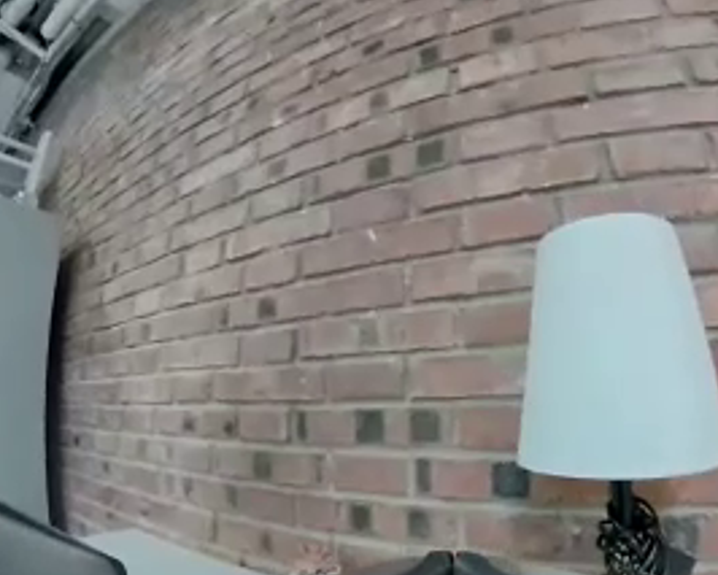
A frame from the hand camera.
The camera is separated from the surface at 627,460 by 186 mm.
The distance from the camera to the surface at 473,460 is 408 mm.
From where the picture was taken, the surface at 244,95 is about 842 mm away.
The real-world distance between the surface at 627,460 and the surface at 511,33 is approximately 579 mm.
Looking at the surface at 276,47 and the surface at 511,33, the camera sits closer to the surface at 511,33.
